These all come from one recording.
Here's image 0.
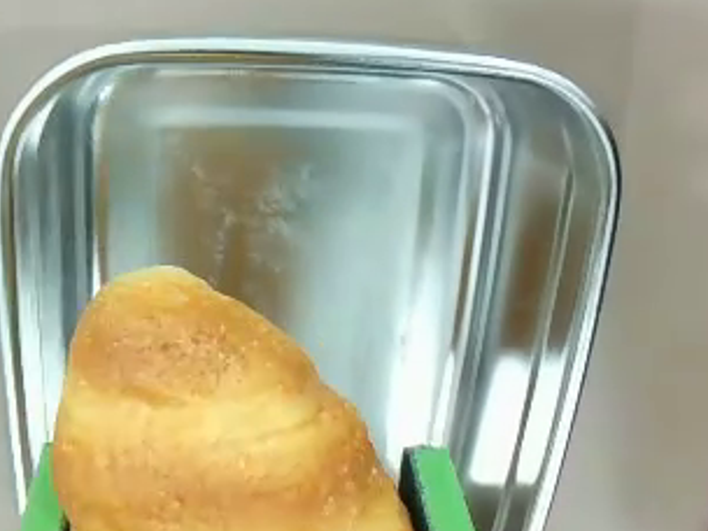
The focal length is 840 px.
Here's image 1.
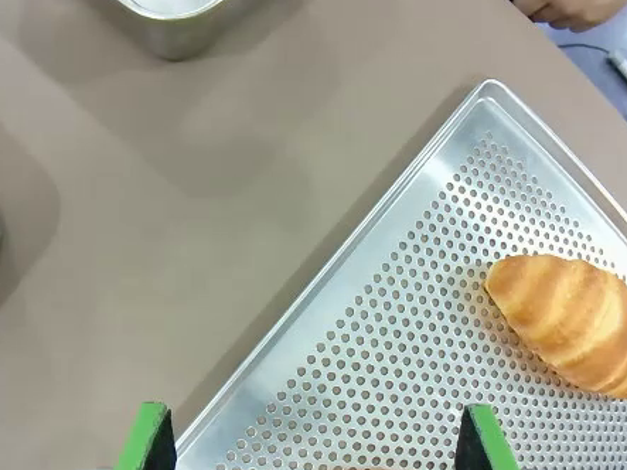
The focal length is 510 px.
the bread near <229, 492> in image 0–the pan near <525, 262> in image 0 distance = 5 inches
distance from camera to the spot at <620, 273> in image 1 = 12 inches
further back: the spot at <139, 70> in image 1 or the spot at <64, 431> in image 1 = the spot at <139, 70> in image 1
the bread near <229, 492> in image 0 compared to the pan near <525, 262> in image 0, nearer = the bread
